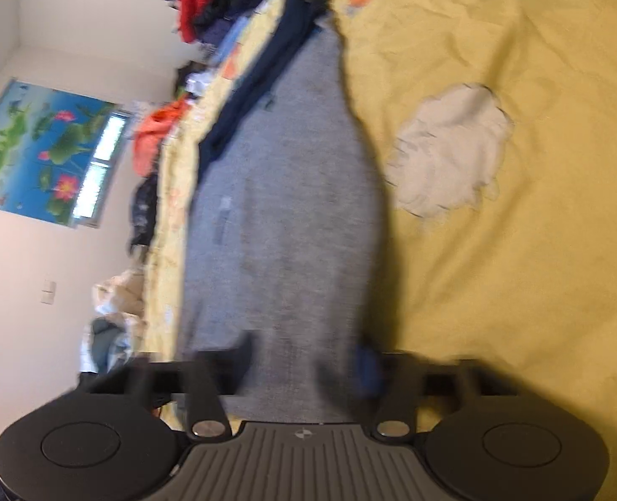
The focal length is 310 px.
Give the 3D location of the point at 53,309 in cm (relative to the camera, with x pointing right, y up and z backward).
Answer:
(-188.5, -41.5, -173.5)

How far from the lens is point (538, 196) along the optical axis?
91mm

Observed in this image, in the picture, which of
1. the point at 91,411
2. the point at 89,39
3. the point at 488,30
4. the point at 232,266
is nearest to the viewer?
the point at 91,411

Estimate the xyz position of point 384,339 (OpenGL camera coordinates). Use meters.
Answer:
(0.036, -0.041, -0.141)

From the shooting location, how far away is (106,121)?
87.61 inches

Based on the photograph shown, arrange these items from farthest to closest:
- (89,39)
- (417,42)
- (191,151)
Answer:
(89,39), (191,151), (417,42)

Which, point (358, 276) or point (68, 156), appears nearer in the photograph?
point (358, 276)

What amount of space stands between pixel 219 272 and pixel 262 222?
0.347ft

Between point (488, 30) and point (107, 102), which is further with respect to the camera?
point (107, 102)

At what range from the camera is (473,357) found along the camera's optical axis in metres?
0.102

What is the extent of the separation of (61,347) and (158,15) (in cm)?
279.1

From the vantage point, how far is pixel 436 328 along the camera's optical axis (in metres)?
0.119

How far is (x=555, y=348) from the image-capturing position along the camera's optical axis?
7.6 centimetres

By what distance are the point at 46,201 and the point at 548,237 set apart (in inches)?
109.55

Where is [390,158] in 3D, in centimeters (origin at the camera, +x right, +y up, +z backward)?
(4.4, 5.0, -16.2)

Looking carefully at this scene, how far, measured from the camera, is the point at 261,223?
10.93 inches

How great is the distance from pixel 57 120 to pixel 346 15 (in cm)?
295.2

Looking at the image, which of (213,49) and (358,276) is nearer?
(358,276)

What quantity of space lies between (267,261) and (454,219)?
160mm

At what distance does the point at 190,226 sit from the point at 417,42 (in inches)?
18.74

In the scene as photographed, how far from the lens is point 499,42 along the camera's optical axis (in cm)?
10.6

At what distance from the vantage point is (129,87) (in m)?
2.393

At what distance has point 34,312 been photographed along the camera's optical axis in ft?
5.362
